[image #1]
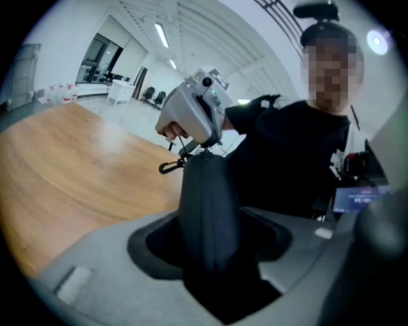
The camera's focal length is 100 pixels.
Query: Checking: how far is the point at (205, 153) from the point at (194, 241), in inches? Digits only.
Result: 3.6
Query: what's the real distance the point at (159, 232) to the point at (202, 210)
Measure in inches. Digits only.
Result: 1.6
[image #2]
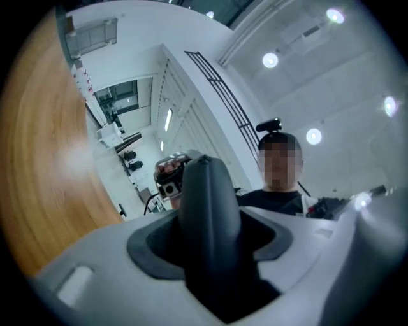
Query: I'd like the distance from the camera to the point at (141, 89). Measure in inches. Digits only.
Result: 96.8
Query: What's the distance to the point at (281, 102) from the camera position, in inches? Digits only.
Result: 91.7
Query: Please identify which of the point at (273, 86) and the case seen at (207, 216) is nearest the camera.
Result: case seen at (207, 216)
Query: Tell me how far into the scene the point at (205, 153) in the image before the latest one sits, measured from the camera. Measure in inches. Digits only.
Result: 4.6
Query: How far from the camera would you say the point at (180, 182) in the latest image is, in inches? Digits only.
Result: 8.4
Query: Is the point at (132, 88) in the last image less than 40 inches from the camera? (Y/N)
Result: N
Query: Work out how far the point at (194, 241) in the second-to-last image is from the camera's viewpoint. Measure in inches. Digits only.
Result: 2.6
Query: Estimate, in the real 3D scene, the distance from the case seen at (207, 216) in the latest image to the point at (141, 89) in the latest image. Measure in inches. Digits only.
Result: 166.3
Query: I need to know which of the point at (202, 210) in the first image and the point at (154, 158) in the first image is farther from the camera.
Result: point at (154, 158) in the first image
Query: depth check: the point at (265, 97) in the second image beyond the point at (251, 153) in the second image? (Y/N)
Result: Y
